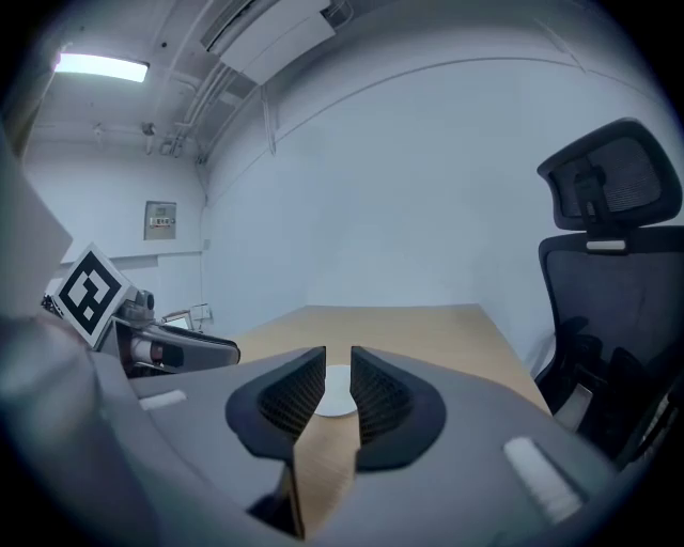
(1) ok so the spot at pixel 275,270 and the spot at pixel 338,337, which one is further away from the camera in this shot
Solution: The spot at pixel 275,270
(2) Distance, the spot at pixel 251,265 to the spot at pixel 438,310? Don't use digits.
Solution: One hundred forty-eight centimetres
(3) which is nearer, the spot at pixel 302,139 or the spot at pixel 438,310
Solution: The spot at pixel 438,310
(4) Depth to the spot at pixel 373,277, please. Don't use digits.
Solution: Eighty-three centimetres
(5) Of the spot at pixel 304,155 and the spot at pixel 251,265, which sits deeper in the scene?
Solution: The spot at pixel 251,265
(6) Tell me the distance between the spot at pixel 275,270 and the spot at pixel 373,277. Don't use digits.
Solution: Seventy-eight centimetres
